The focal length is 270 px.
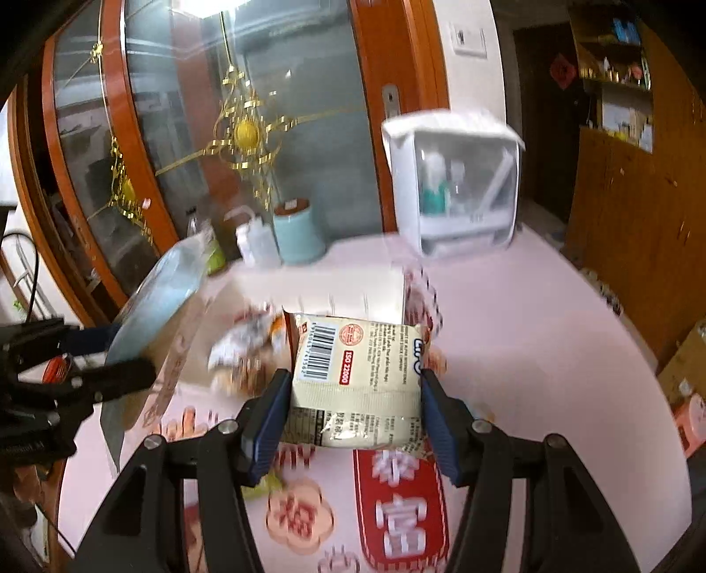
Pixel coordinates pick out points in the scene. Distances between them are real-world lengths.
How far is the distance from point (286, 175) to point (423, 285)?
0.42 meters

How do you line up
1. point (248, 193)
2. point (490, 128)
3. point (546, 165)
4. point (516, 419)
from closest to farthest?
point (516, 419) < point (490, 128) < point (248, 193) < point (546, 165)

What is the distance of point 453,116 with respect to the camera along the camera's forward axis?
38.5 cm

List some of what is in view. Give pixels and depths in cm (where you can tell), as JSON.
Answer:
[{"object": "squeeze bottle", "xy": [252, 243], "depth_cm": 57.4}, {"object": "open pale box", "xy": [366, 291], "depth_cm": 43.4}, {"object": "blue packet", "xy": [168, 287]}, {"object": "clear door", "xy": [459, 194]}, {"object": "pink printed tablecloth", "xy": [530, 353], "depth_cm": 33.6}, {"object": "teal canister", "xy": [296, 234], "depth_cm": 56.9}]

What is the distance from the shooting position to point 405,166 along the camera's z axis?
428 mm

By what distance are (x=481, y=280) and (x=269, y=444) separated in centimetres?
49.5

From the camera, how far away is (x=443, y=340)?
1.274 ft

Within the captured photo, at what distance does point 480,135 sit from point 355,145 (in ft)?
0.97

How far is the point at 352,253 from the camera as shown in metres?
0.62

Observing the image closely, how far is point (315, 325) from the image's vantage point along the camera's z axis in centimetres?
12.4

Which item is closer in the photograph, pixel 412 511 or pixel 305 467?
pixel 412 511

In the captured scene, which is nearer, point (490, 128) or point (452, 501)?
point (452, 501)

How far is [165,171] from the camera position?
0.54m

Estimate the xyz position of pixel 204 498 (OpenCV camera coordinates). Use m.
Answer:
(-0.036, 0.047, 0.045)

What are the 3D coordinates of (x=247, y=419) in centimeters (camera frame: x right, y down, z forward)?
(-3.6, 4.0, 8.1)

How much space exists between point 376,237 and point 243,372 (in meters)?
0.47

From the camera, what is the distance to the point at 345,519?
8.62 inches

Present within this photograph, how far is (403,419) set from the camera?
102mm
